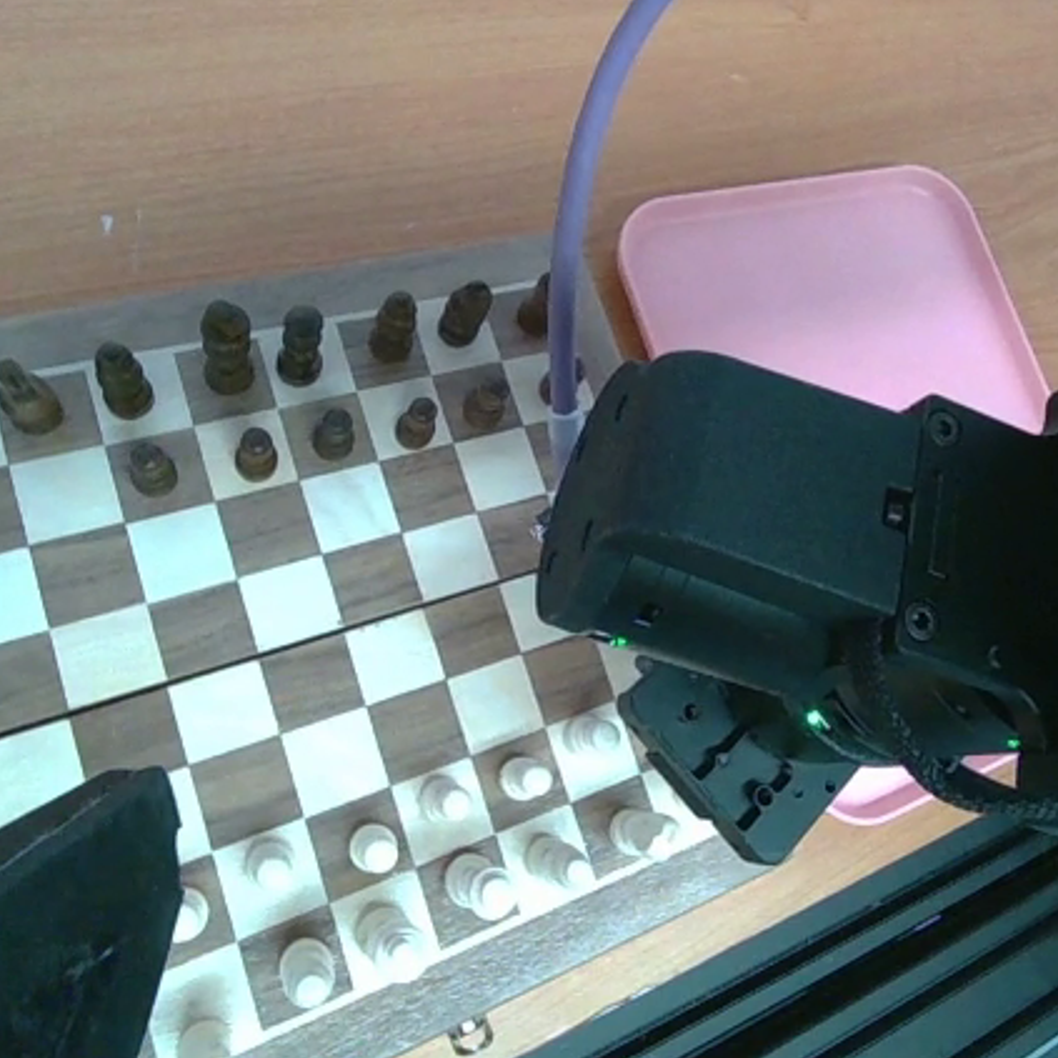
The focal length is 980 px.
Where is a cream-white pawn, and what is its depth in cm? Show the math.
Position in the image: (396, 949)
Edges: (363, 915), (422, 973)
Apparent span = sqrt((422 - 363)^2 + (973 - 915)^2) = 83 px
True span ≈ 2.8 cm
Distance = focal length * true span / apparent span = 980 * 2.8 / 83 = 33.1 cm
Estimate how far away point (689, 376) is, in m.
0.17
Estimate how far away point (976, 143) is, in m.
0.58
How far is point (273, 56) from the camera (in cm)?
43.9
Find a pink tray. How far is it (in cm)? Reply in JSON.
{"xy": [851, 281], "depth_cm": 51.7}
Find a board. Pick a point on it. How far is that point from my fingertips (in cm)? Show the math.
Where the fingertips would meet: at (630, 832), depth ≈ 9.5 cm
Board: at (91, 594), depth ≈ 33.3 cm
Forward = object depth - fingertip depth = 33.3 - 9.5 = 23.8 cm
Right of the fingertips ≈ -18.3 cm
Down from the fingertips ≈ 0.5 cm
Distance = sqrt(forward^2 + right^2 + down^2) = sqrt(23.8^2 + (-18.3)^2 + 0.5^2) = 30.0 cm
